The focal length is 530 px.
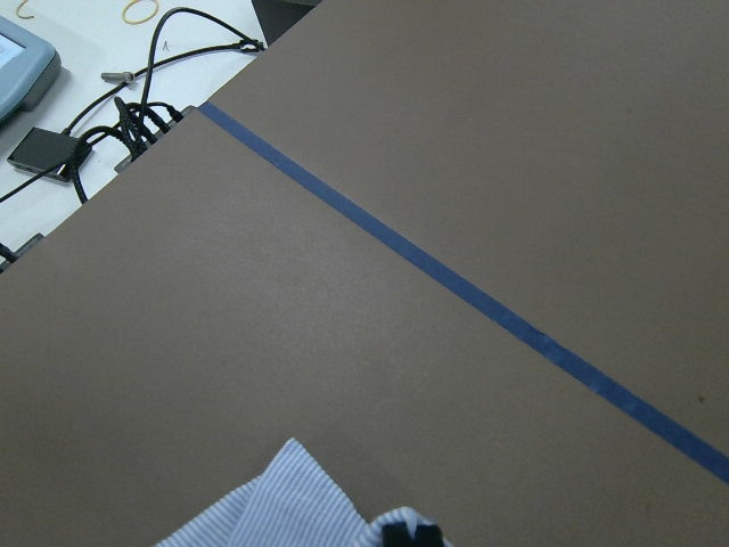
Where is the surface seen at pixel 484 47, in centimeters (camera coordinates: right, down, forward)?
(8.0, -15.2, 35.7)

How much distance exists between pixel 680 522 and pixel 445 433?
100 millimetres

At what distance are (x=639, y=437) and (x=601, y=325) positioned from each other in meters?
0.054

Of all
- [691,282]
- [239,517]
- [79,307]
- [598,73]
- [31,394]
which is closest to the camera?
[239,517]

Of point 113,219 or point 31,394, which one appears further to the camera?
point 113,219

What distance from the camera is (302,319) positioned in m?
0.282

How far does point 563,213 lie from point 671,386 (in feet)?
0.337

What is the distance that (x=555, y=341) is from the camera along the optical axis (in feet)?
0.844

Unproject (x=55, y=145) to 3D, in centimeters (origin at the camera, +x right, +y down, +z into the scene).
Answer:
(-29.9, -12.2, 50.6)

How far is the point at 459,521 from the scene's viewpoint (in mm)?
227

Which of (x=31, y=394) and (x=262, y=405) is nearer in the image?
(x=262, y=405)

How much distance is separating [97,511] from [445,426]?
0.560 feet

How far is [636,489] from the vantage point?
223 millimetres

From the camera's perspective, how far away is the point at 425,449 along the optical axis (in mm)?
242

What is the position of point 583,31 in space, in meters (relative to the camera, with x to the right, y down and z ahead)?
(0.145, -0.160, 0.350)

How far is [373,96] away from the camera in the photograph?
1.150ft

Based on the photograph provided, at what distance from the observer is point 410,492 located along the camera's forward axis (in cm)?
23.4

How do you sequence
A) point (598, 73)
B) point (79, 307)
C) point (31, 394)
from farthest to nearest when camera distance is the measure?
point (598, 73) → point (79, 307) → point (31, 394)

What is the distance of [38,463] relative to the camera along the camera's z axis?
0.266m

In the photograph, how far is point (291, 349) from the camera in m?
0.275

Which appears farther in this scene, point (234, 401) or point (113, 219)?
point (113, 219)

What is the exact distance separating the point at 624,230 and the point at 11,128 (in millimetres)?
578

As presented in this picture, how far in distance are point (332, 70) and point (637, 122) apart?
0.200 meters
